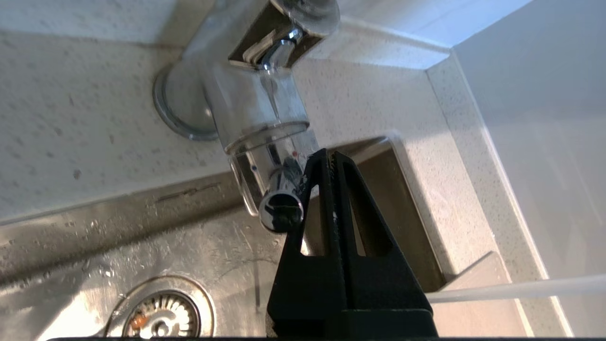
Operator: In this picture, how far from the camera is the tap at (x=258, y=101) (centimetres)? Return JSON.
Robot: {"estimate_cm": 14.3}
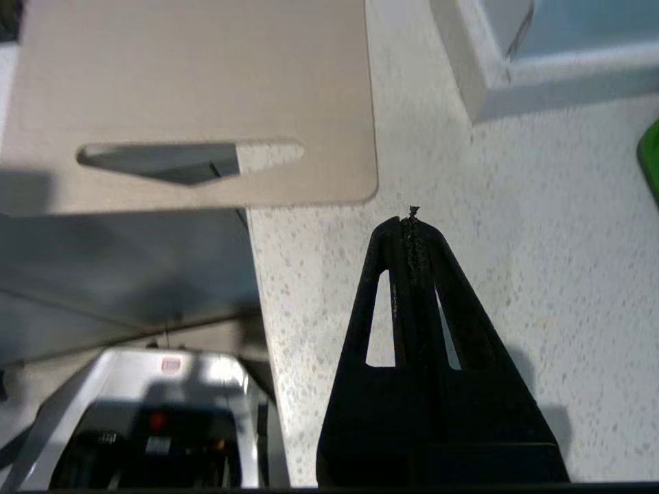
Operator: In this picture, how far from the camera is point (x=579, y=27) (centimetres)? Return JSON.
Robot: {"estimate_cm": 25.4}
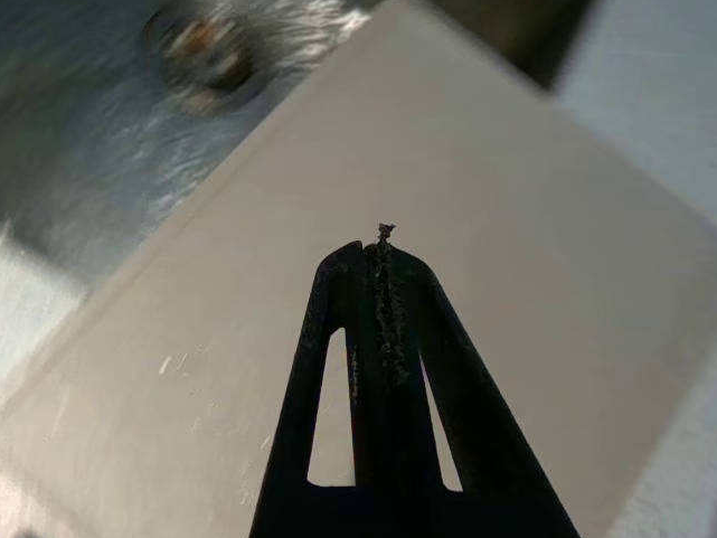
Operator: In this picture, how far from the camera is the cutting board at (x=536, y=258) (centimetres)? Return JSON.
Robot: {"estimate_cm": 36.3}
